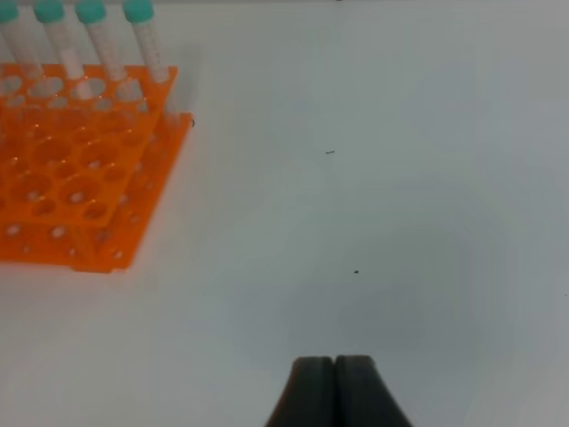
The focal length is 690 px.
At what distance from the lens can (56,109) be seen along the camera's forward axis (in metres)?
0.544

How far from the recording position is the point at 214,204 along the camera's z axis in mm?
533

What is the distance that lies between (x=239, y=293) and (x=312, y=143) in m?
0.158

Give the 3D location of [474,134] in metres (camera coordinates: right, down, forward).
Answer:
(0.153, -0.064, 0.557)

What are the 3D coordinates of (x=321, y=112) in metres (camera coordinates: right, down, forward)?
(0.032, -0.086, 0.595)

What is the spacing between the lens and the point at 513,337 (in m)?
0.427

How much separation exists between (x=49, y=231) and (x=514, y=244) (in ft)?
1.040

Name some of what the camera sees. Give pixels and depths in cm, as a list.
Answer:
- rack (50, 183): 48.2 cm

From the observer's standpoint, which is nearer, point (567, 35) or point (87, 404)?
point (87, 404)

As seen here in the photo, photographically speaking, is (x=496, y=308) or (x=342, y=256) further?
(x=342, y=256)

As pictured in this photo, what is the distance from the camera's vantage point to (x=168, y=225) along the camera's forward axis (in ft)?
1.717

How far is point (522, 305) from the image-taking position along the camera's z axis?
44.3 centimetres

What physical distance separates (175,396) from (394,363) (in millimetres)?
136

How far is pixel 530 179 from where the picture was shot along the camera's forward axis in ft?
1.692

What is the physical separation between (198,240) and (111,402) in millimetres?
133

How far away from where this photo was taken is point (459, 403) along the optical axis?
402 millimetres

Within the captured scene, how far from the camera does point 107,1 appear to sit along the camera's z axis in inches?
30.31

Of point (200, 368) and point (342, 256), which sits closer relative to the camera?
point (200, 368)
